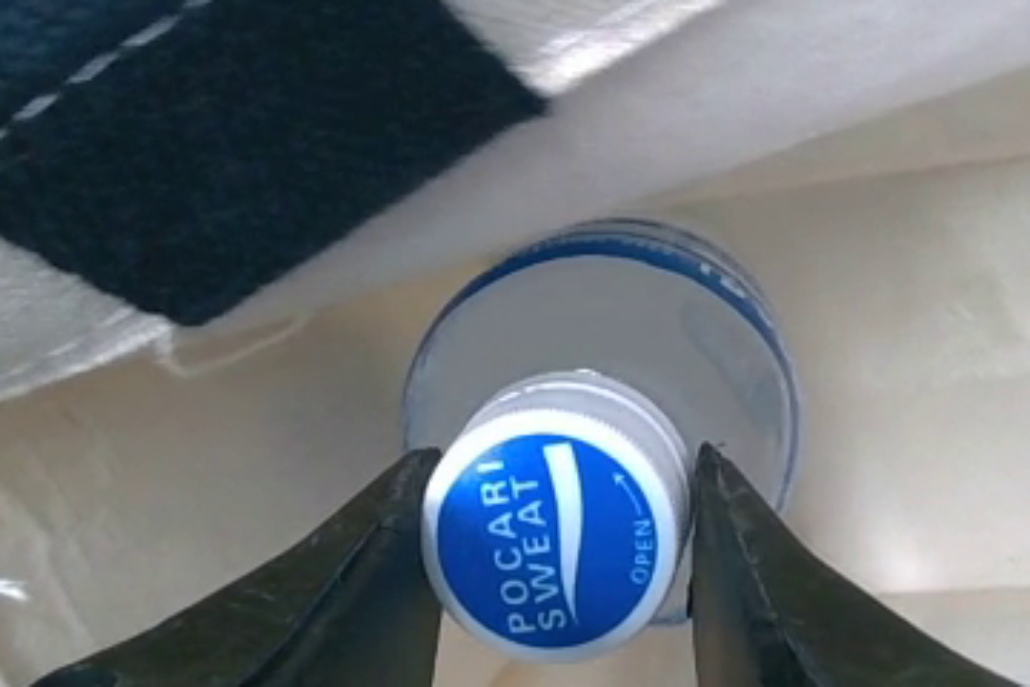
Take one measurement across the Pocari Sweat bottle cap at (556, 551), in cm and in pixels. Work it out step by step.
Actual size ≈ 3.3 cm
Edges: (556, 376), (556, 659)
Apparent size = 659 − 376 = 283 px
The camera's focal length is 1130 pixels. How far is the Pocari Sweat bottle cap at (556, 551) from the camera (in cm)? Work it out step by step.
Distance = focal length × actual size / apparent size = 1130 × 3.3 / 283 = 13.2 cm
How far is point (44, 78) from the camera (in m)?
0.077
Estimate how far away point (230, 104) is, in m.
0.083
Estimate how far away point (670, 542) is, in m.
0.125
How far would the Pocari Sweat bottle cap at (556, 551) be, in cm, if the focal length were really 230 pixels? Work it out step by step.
Distance = focal length × actual size / apparent size = 230 × 3.3 / 283 = 2.7 cm
